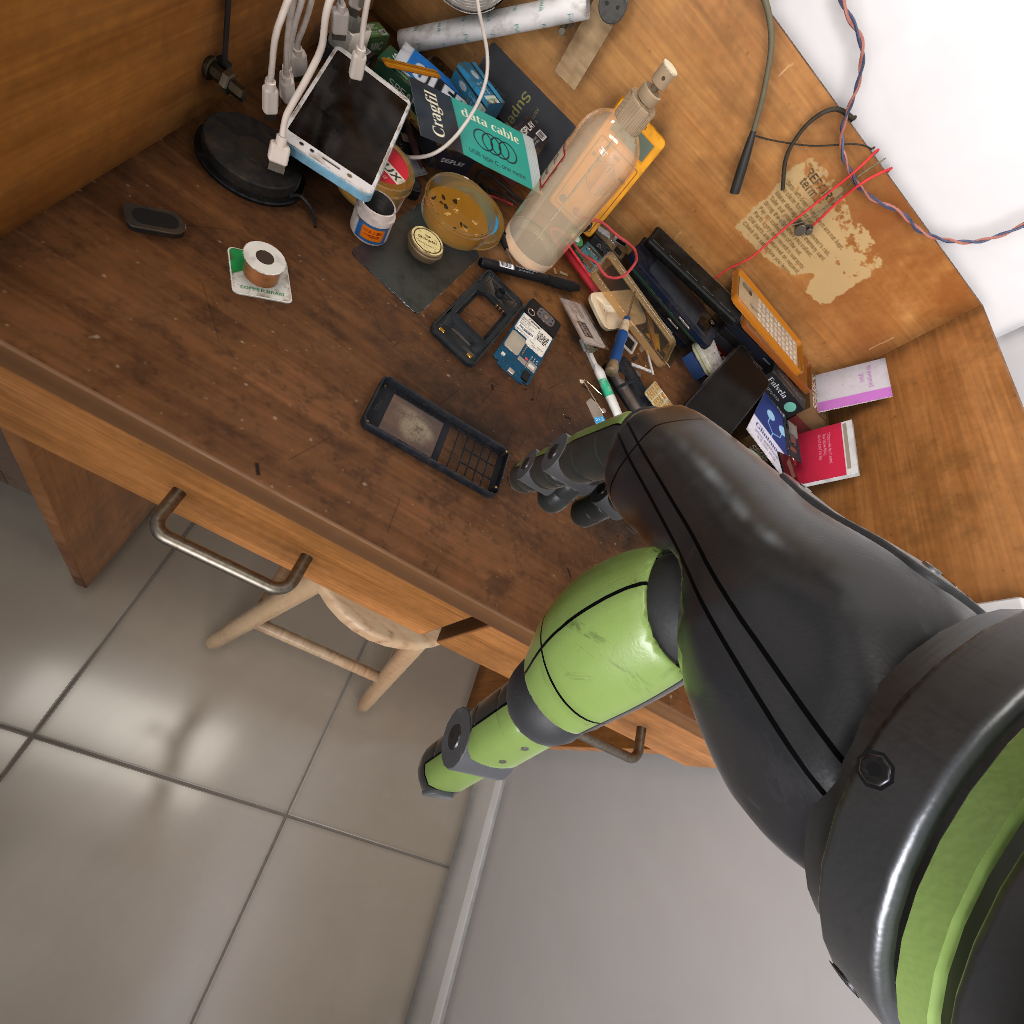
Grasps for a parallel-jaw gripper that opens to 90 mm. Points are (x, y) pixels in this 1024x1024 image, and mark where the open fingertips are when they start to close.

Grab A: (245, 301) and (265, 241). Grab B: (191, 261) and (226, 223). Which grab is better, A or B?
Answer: A

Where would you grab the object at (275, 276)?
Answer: [[223, 257], [294, 286]]

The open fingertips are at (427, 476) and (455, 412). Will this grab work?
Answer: Yes

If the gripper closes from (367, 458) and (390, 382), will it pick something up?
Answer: No

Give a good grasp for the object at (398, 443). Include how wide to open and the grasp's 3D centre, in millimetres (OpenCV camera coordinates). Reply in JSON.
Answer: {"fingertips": [[424, 476], [451, 408]], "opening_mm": 73, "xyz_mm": [-60, -58, 411]}

